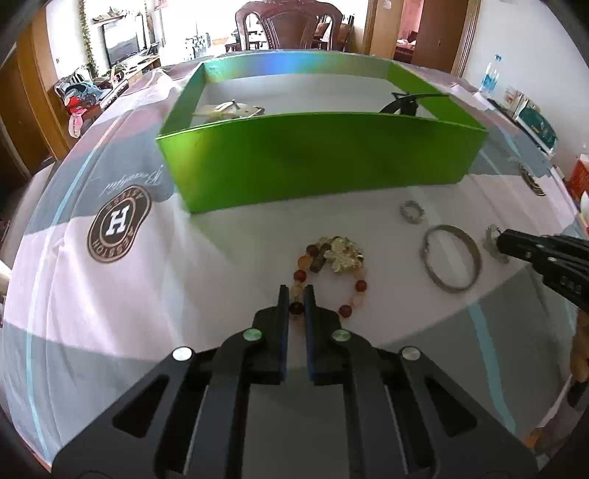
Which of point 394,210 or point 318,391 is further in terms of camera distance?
point 394,210

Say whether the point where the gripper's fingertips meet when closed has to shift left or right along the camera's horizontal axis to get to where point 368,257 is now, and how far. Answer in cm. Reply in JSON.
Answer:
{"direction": "right", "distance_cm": 5.1}

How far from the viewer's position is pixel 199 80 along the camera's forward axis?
203mm

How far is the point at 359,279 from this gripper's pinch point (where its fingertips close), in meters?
0.044

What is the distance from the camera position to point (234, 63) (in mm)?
227

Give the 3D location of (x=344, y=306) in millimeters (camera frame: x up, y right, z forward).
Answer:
(-44, 30, 130)

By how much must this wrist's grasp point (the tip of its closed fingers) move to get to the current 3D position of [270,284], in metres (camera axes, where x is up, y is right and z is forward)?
(0.003, -0.015, 0.008)

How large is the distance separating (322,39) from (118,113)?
9.050 feet

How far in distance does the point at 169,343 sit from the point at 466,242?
244 millimetres

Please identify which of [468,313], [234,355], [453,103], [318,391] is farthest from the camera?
[453,103]

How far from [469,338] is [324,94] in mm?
341

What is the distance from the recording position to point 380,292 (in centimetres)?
13.7

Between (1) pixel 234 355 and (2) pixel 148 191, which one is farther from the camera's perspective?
(2) pixel 148 191

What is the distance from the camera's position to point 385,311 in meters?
0.130

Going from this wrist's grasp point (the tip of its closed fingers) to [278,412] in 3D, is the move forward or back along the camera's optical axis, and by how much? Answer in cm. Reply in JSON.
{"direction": "back", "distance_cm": 3.6}

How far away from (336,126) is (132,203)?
18.8 centimetres

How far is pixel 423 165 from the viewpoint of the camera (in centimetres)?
17.0

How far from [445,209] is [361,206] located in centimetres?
9.0

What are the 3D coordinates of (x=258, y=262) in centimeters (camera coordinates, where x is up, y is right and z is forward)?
(-1.9, -2.4, 14.6)

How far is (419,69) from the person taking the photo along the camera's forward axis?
56.1 centimetres

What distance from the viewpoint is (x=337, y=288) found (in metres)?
0.138

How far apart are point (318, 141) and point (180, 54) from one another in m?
5.160

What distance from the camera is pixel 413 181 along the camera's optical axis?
187 millimetres

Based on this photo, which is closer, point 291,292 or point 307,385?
point 307,385

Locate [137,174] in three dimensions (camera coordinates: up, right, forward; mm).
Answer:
(63, -169, 195)

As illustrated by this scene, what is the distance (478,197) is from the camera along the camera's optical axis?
0.195 metres

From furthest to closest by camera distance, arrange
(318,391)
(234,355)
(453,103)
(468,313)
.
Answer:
(453,103)
(468,313)
(318,391)
(234,355)
